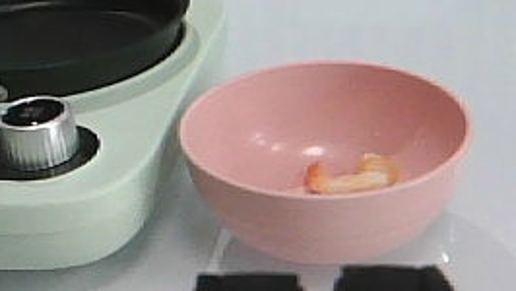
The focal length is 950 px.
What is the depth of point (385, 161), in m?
0.462
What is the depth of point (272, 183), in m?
0.465
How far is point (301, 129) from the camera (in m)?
0.483
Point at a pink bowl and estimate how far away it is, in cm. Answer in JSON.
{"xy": [330, 146], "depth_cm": 48.3}
